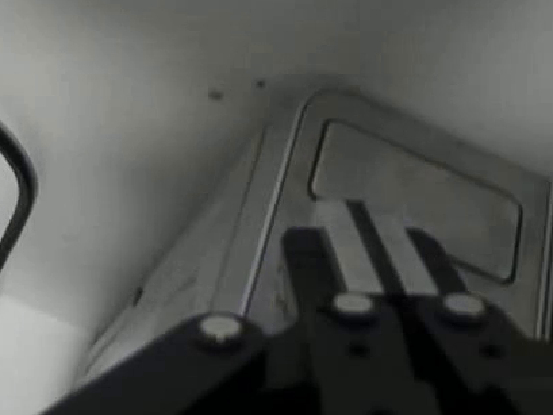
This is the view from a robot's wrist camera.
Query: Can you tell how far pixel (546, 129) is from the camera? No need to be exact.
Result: 0.27 m
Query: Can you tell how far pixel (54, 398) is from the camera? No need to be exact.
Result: 0.50 m
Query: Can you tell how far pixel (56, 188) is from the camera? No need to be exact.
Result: 0.38 m
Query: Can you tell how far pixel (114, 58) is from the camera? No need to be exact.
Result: 0.29 m
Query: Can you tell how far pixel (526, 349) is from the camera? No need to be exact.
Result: 0.12 m
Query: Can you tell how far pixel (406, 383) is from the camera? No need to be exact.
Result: 0.11 m
